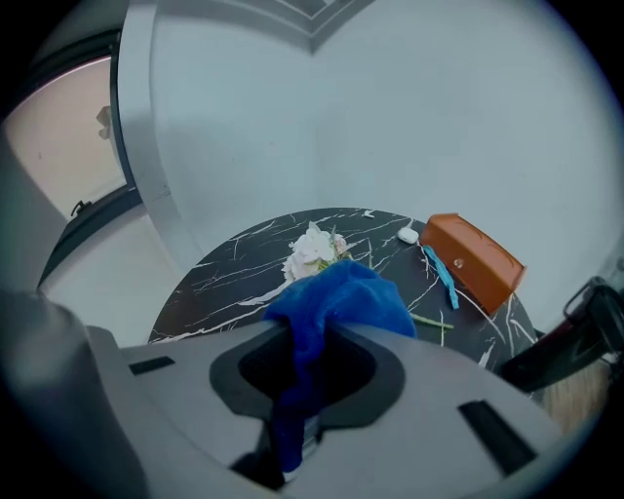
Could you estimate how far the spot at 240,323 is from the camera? Approximately 20.0 centimeters.
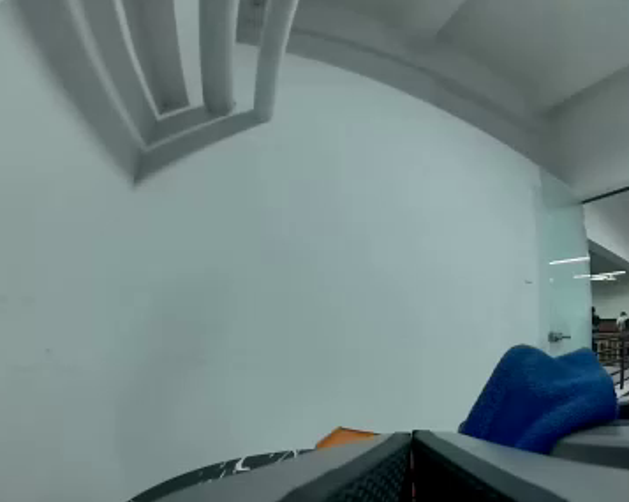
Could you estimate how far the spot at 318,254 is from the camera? Approximately 123.9 centimeters.
